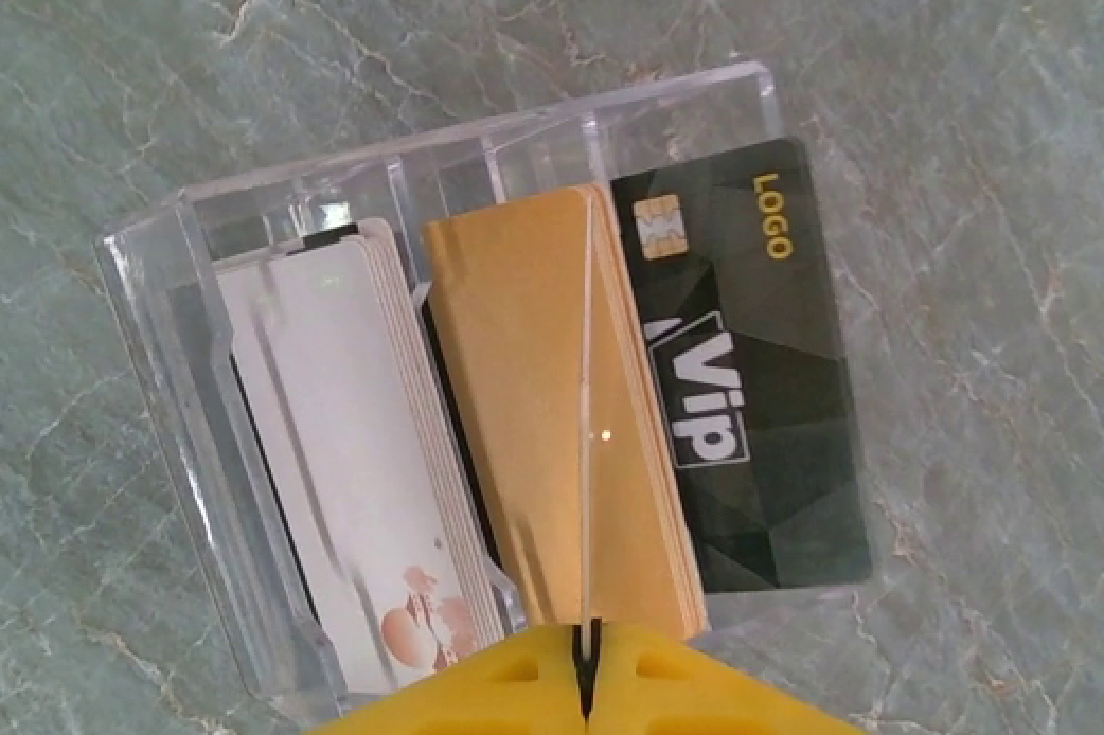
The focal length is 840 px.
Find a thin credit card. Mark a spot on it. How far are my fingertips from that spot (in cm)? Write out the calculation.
Where the fingertips would meet: at (585, 672), depth ≈ 9.4 cm
Thin credit card: at (723, 246), depth ≈ 15.2 cm
Forward = object depth - fingertip depth = 15.2 - 9.4 = 5.8 cm
Right of the fingertips ≈ 2.6 cm
Down from the fingertips ≈ -5.6 cm
Straight-line distance = √(forward² + right² + down²) = √(5.8² + 2.6² + (-5.6)²) = 8.5 cm
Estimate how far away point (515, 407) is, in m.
0.14
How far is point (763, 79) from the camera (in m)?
0.22
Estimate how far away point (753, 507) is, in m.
0.16
